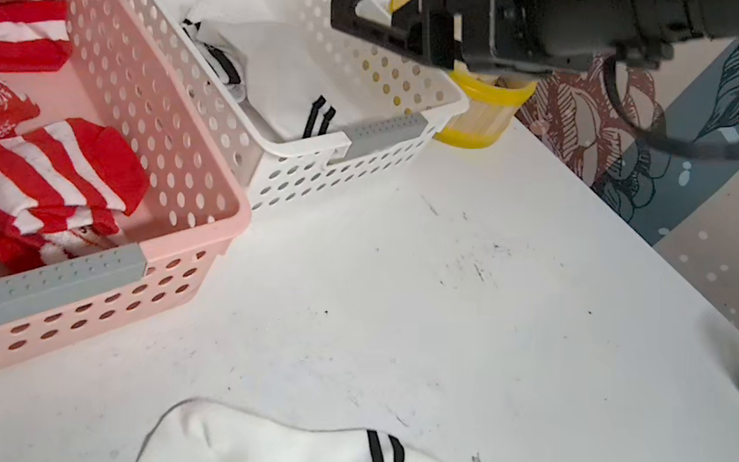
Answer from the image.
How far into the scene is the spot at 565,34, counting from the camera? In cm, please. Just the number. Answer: 24.4
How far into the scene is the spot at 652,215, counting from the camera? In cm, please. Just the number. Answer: 70.7
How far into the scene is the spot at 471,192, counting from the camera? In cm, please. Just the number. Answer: 55.6
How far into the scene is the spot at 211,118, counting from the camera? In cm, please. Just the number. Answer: 36.7
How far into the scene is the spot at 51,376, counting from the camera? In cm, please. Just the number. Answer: 28.1
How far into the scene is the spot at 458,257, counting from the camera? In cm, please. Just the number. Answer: 49.1
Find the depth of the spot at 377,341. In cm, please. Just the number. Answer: 39.8
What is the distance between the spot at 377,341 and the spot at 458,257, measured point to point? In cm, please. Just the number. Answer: 12.3
